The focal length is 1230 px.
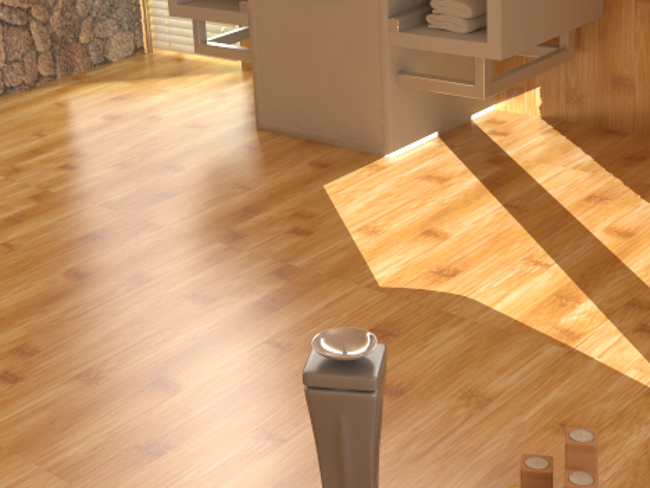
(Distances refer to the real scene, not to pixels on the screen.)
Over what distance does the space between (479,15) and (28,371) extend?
4.86 ft

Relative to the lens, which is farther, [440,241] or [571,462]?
[440,241]

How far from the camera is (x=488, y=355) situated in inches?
89.4

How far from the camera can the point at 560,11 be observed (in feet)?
10.3

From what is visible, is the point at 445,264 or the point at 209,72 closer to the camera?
the point at 445,264

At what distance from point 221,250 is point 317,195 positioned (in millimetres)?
385

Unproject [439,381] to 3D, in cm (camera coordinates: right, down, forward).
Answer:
(19, 24, 219)

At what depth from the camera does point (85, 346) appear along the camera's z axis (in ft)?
7.71

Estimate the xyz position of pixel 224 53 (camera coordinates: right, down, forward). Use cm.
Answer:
(-29, -56, 358)

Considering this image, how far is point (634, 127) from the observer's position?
3364 mm

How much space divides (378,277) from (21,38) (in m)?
1.95

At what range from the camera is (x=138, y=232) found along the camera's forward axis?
2.87m

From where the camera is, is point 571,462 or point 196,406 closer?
point 571,462

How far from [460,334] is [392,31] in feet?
3.46

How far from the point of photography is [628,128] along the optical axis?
3.37m

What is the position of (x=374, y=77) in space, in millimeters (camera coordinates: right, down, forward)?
(128, -434, 3214)

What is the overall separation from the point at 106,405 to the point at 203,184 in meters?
1.10

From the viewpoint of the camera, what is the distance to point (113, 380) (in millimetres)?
2227

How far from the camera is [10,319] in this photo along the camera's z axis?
2.47 meters

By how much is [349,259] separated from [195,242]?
1.21 ft

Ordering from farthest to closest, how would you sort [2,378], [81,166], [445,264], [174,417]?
[81,166], [445,264], [2,378], [174,417]

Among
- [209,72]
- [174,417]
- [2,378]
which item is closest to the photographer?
[174,417]

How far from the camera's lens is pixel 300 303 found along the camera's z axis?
2.49 meters
